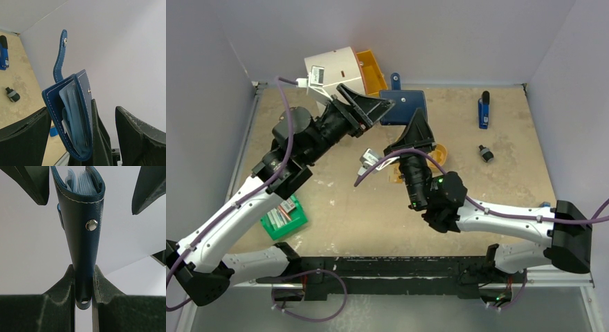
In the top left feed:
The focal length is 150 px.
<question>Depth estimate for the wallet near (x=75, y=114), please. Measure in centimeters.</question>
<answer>About 12.7 cm.</answer>
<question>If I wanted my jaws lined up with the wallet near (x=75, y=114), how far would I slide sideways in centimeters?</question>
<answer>0.6 cm left.</answer>
